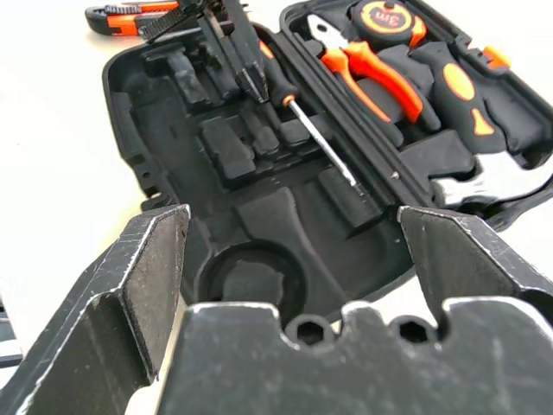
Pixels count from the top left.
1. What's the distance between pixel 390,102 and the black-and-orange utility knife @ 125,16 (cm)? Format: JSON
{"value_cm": 24.8}
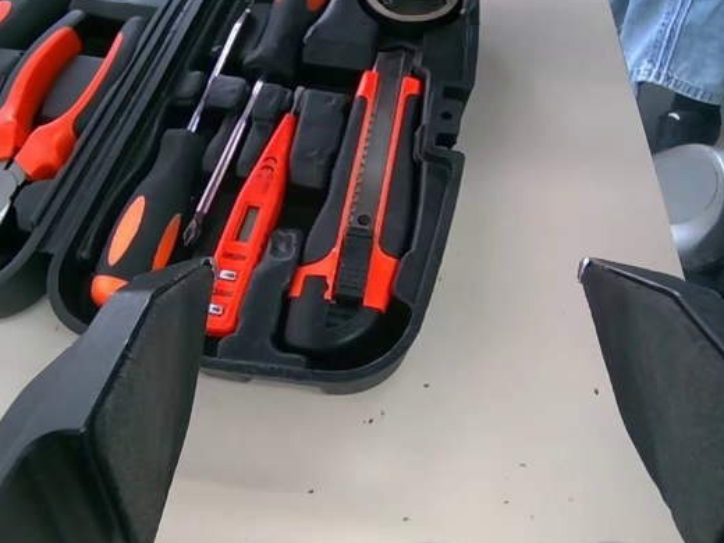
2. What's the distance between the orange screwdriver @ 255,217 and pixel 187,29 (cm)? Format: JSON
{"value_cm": 11.3}
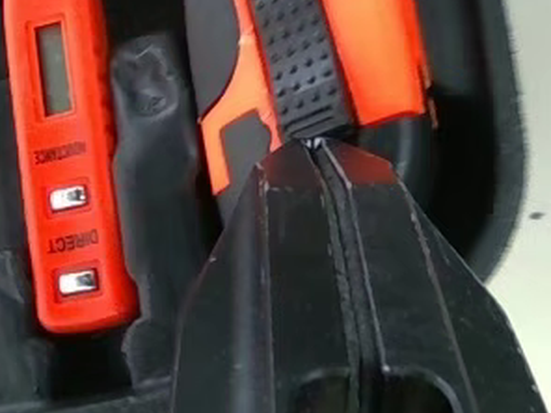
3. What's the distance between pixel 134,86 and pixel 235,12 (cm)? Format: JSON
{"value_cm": 2.4}
